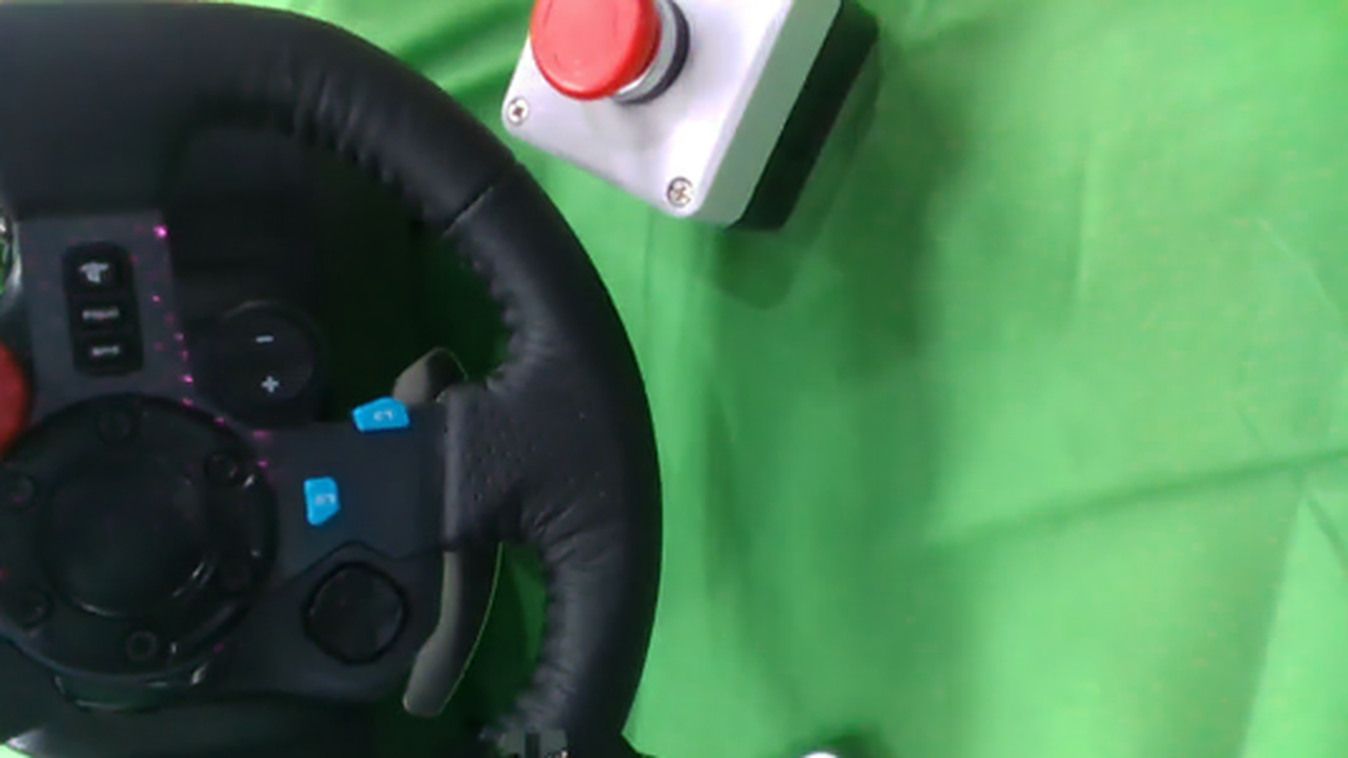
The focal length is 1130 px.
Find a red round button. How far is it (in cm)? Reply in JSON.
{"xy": [586, 66], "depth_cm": 27.8}
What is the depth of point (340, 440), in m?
0.293
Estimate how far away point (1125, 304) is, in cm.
30.5
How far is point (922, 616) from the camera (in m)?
0.339
